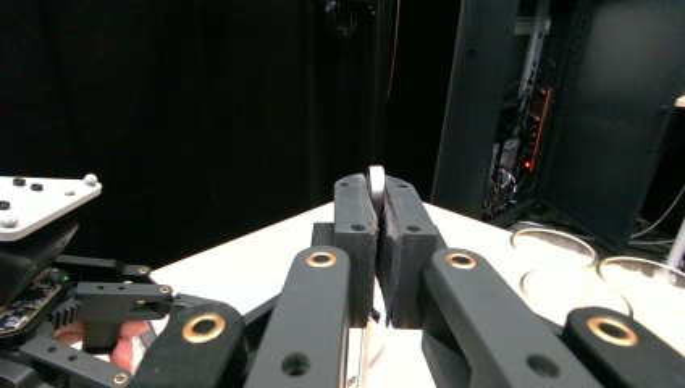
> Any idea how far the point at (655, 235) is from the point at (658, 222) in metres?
About 0.07 m
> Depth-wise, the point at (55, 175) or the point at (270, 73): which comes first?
The point at (55, 175)
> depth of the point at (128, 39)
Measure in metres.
About 0.98 m
